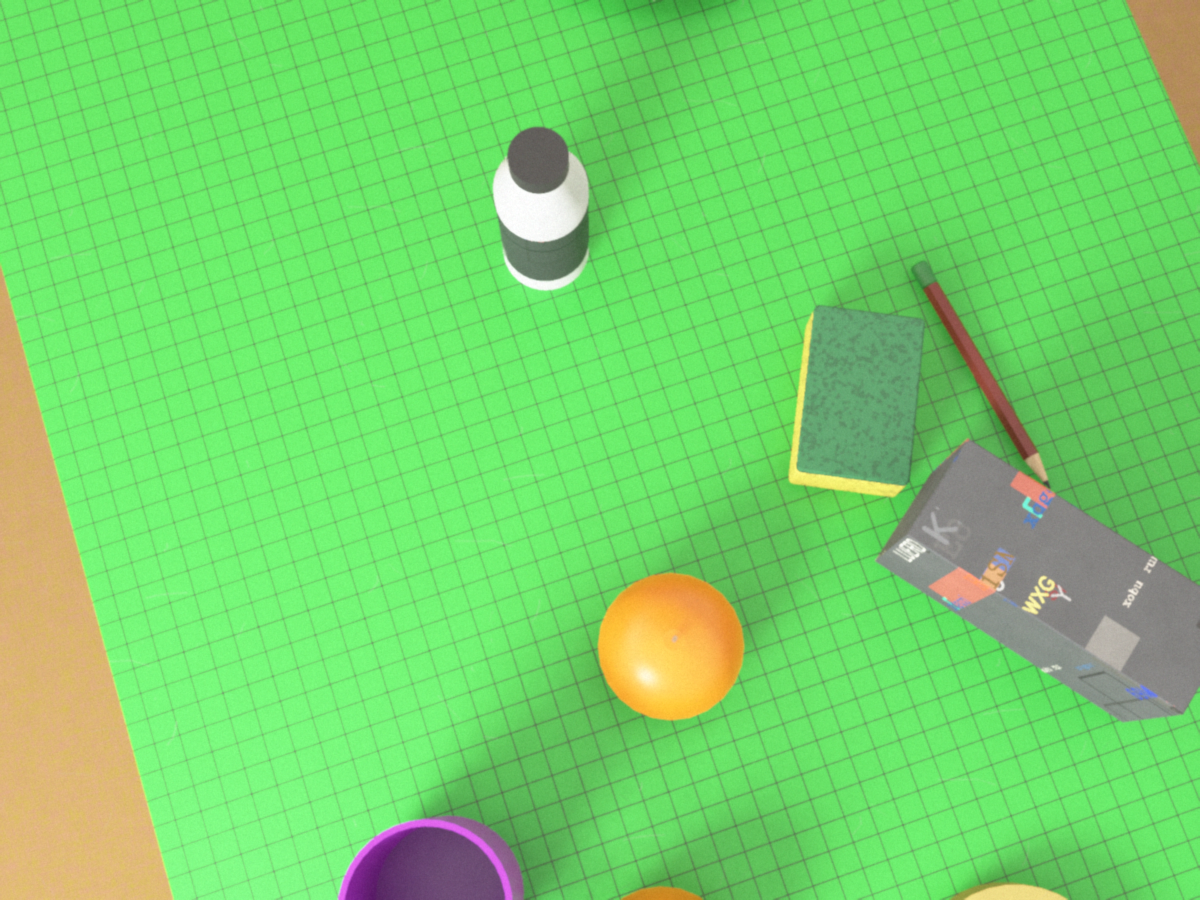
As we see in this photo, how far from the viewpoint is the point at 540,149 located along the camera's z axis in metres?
0.768

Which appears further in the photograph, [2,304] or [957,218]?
[2,304]

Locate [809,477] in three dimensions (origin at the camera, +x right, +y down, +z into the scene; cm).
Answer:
(11.2, 1.5, 85.0)

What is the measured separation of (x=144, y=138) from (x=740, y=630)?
44.3 cm

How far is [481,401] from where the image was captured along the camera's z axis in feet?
2.893

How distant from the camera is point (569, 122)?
91.7 cm

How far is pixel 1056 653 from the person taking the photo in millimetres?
801

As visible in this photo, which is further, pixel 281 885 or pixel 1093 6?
pixel 1093 6

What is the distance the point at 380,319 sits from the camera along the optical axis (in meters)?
0.892

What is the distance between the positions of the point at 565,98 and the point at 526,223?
15.1 centimetres

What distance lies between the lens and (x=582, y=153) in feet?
2.995

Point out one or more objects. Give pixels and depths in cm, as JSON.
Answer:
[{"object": "box", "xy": [1052, 585], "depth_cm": 77.0}, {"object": "bottle", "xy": [542, 209], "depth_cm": 79.0}]

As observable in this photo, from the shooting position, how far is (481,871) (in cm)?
82.5

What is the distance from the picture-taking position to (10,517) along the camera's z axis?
5.134 ft

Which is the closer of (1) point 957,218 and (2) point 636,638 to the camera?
(2) point 636,638

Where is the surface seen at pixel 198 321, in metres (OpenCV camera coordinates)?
(-0.225, -0.072, 0.891)

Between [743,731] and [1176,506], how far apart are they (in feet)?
0.883

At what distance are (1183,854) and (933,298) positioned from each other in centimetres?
32.5
